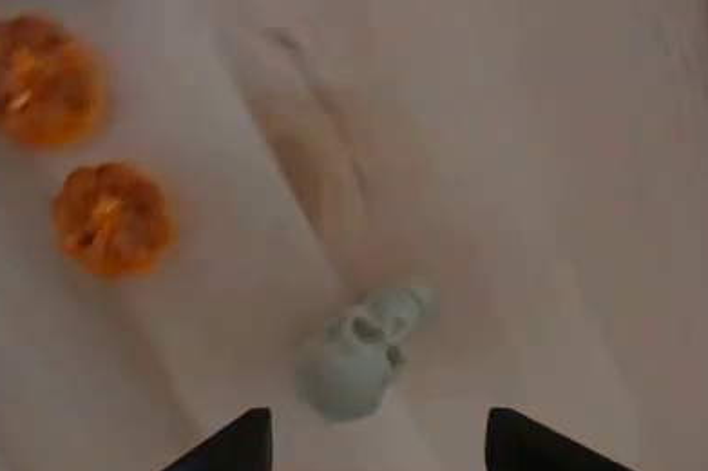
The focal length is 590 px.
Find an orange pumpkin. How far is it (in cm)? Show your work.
Location: (113, 214)
Opposite edges: (55, 220), (171, 220)
Apparent size = 171 - 55 = 116 px
Actual size ~ 2.2 cm
Distance from the camera = focal length * actual size / apparent size = 590 * 2.2 / 116 = 11.2 cm
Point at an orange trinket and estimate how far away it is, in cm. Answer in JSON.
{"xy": [40, 98], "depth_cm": 10.9}
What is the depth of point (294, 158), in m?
0.119
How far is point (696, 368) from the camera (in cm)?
13.3
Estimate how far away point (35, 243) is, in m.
0.123
